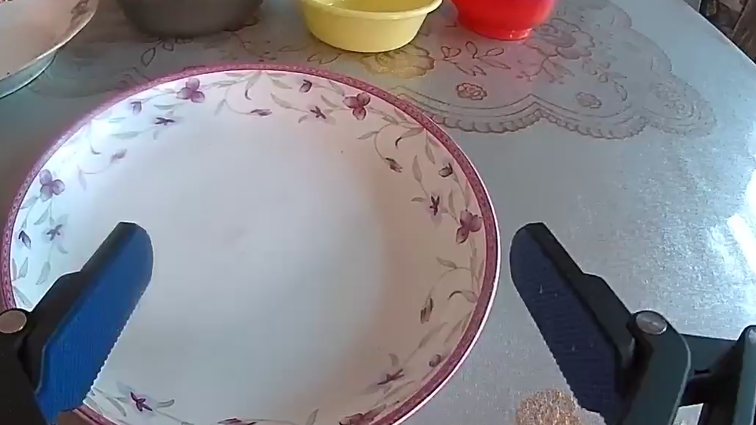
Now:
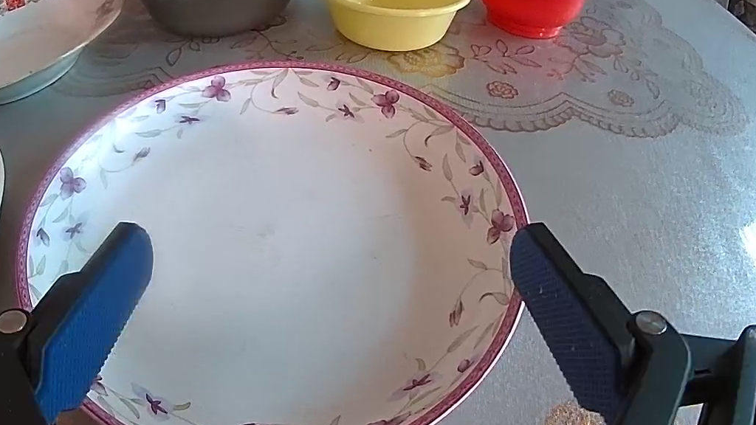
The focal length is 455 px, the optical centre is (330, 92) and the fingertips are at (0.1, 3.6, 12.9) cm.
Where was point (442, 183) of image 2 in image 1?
[412, 184]
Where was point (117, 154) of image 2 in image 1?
[94, 156]
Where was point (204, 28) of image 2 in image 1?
[178, 28]
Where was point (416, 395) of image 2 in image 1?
[389, 389]
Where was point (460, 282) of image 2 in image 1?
[430, 281]
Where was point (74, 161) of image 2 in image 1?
[53, 164]
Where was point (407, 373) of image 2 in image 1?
[381, 368]
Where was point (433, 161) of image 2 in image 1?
[403, 163]
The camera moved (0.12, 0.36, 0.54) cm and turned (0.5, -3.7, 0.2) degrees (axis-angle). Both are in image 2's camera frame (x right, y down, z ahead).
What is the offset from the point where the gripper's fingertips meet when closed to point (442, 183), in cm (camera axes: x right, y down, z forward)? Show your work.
Same point in image 1: (412, 184)
Lens distortion: small
With the camera's turn undone = (412, 184) rotated by (-0.5, 3.7, -0.2) degrees = (443, 189)
Shift in y = 189 - 183 = 6 px, too small to triangulate
Estimated depth ≈ 20.4 cm
Right of the camera ≈ 5.2 cm
Down from the camera ≈ 4.2 cm
From the fingertips = (right, down, depth) - fingertips = (5.2, 4.2, 20.4) - (0.1, 3.6, 12.9) = (5.1, 0.6, 7.5) cm
Would closing now pinch that exact spot? no
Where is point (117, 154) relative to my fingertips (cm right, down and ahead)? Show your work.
Same point in image 1: (94, 156)
Lens distortion: too large to triangulate
Estimated depth ≈ 20.9 cm
Right of the camera ≈ -10.7 cm
Down from the camera ≈ 3.1 cm
From the fingertips = (right, down, depth) - fingertips = (-10.7, 3.1, 20.9) - (0.1, 3.6, 12.9) = (-10.8, -0.5, 8.0) cm
Would closing now pinch that exact spot? no
